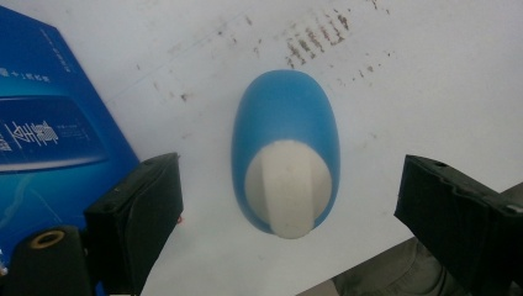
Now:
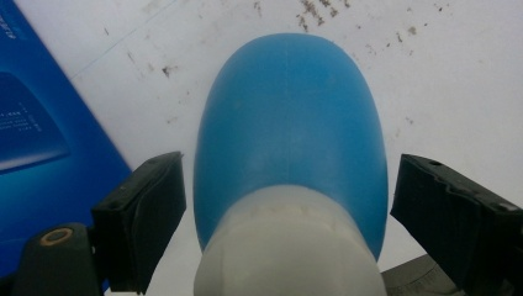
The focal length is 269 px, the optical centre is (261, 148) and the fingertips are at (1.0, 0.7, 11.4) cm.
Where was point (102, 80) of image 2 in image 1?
[132, 104]
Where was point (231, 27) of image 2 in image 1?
[236, 65]
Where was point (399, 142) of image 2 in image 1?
[366, 152]
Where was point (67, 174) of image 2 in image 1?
[106, 175]
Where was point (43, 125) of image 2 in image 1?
[91, 136]
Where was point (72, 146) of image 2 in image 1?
[109, 154]
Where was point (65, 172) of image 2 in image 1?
[106, 173]
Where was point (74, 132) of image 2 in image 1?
[110, 144]
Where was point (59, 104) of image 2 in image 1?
[99, 121]
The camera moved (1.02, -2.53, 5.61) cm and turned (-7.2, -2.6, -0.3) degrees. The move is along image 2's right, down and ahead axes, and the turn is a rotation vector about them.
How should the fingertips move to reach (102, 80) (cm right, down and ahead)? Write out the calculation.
Same point in image 1: (132, 104)
Lens distortion: small
Corrected for the turn = (132, 104) rotated by (7.2, 2.6, 0.3) degrees = (144, 69)
Disparity in x = 144 − 102 = 42 px
Pixels from centre = 144 − 261 = -117 px
Depth = (focal length × move right − pixels from centre × move ahead) ÷ disparity = (269 × 1.02 − (-117) × 5.61) ÷ 42 = (274.38 − (-656.37)) ÷ 42 = 930.75 ÷ 42 = 22.2 cm
Right of the camera = (x − centre x) × depth ÷ focal length = (102 − 261) × 22.2 ÷ 269 = -13.1 cm
Down from the camera = (y − centre y) × depth ÷ focal length = (80 − 148) × 22.2 ÷ 269 = -5.6 cm
Offset = (right, down, depth) − fingertips = (-13.1, -5.6, 22.2) − (1.0, 0.7, 11.4) = (-14.1, -6.3, 10.8) cm
Is that point where the fingertips would close? no
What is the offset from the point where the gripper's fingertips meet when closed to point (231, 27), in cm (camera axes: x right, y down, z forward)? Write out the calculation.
Same point in image 1: (236, 65)
Lens distortion: small
Corrected for the turn = (236, 65) rotated by (7.2, 2.6, 0.3) degrees = (248, 27)
Disparity in x = 248 − 231 = 17 px
Pixels from centre = 248 − 261 = -13 px
Depth = (focal length × move right − pixels from centre × move ahead) ÷ disparity = (269 × 1.02 − (-13) × 5.61) ÷ 17 = (274.38 − (-72.93)) ÷ 17 = 347.31 ÷ 17 = 20.4 cm
Right of the camera = (x − centre x) × depth ÷ focal length = (231 − 261) × 20.4 ÷ 269 = -2.3 cm
Down from the camera = (y − centre y) × depth ÷ focal length = (27 − 148) × 20.4 ÷ 269 = -9.2 cm
Offset = (right, down, depth) − fingertips = (-2.3, -9.2, 20.4) − (1.0, 0.7, 11.4) = (-3.3, -9.9, 9.0) cm
Is that point where the fingertips would close? no
